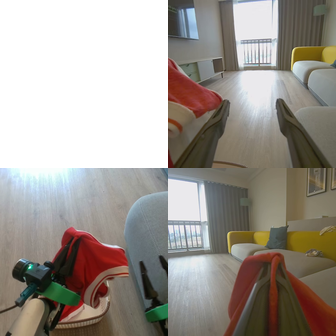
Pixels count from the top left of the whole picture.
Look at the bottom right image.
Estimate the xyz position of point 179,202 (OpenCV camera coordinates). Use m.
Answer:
(-1.677, -1.164, 2.954)

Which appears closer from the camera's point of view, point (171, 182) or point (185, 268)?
point (185, 268)

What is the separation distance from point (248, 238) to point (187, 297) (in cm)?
179.3

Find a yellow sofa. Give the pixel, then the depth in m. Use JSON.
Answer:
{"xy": [321, 242], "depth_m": 1.238}

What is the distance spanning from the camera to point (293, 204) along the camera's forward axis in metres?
2.190

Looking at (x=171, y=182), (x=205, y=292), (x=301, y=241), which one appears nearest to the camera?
(x=205, y=292)

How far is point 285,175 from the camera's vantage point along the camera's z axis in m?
2.051

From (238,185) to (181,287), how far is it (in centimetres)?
290.7

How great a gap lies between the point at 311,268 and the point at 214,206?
2.981 meters

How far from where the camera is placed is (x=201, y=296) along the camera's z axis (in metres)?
1.252

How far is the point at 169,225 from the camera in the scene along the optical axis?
294.0cm

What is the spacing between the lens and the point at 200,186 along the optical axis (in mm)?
3040

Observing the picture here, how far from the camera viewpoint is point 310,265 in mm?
942

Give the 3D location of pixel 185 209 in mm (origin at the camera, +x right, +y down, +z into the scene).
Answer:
(-1564, -1016, 3028)

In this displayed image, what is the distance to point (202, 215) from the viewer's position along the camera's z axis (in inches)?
124.84

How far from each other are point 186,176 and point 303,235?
2.917 m

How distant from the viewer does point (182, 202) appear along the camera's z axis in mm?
2985

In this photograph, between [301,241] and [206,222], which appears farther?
[206,222]
